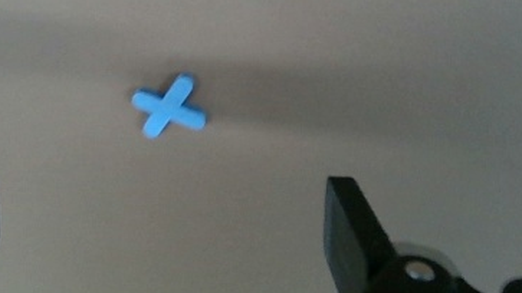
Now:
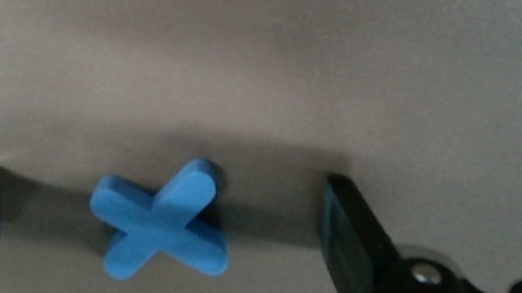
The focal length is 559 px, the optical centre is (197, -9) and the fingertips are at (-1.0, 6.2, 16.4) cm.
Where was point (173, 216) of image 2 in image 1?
[174, 101]
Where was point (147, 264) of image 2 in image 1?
[164, 128]
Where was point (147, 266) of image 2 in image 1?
[164, 129]
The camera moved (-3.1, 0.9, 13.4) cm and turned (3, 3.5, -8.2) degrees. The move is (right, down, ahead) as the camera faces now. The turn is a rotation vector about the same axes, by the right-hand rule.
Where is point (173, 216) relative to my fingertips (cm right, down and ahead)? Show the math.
Match in image 1: (174, 101)
Lens distortion: small
With the camera's turn undone = (174, 101) rotated by (-3, -3.5, 8.2) degrees = (121, 125)
Disparity in y = 125 - 216 = -91 px
Pixels from centre = 125 - (-9) = 134 px
Depth = (focal length * move down - pixels from centre * move ahead) / disparity = (559 * 0.9 - 134 * 13.4) / (-91) = (503.1 - 1795.6) / (-91) = -1292.5 / (-91) = 14.2 cm
Right of the camera = (x - centre x) * depth / focal length = (173 - 197) * 14.2 / 559 = -0.6 cm
Down from the camera = (y - centre y) * depth / focal length = (216 - (-9)) * 14.2 / 559 = 5.7 cm
From the fingertips = (right, down, depth) - fingertips = (-0.6, 5.7, 14.2) - (-1.0, 6.2, 16.4) = (0.4, -0.5, -2.2) cm
Would closing now pinch that exact spot? yes
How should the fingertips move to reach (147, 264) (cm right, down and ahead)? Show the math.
Match in image 1: (164, 128)
Lens distortion: small
With the camera's turn undone = (164, 128) rotated by (-3, -3.5, 8.2) degrees = (107, 152)
Disparity in y = 152 - 264 = -112 px
Pixels from centre = 152 - (-9) = 161 px
Depth = (focal length * move down - pixels from centre * move ahead) / disparity = (559 * 0.9 - 161 * 13.4) / (-112) = (503.1 - 2157.4) / (-112) = -1654.3 / (-112) = 14.8 cm
Right of the camera = (x - centre x) * depth / focal length = (147 - 197) * 14.8 / 559 = -1.3 cm
Down from the camera = (y - centre y) * depth / focal length = (264 - (-9)) * 14.8 / 559 = 7.2 cm
From the fingertips = (right, down, depth) - fingertips = (-1.3, 7.2, 14.8) - (-1.0, 6.2, 16.4) = (-0.3, 1.0, -1.6) cm
Would closing now pinch that exact spot? yes
